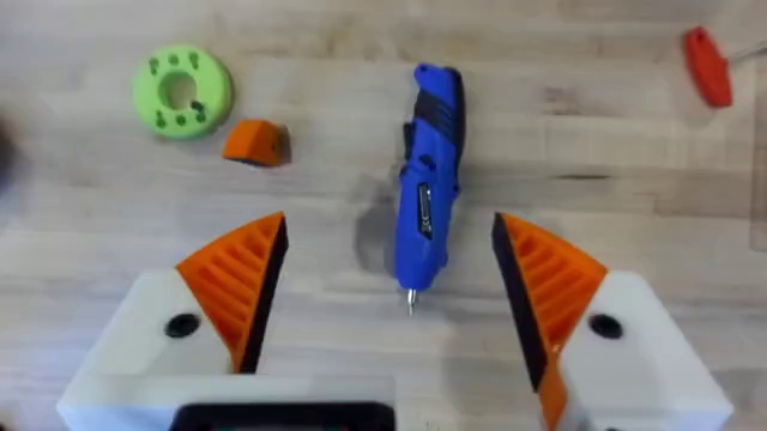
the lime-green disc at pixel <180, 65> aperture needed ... 3.5 in
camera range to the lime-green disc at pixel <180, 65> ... 15.9 in
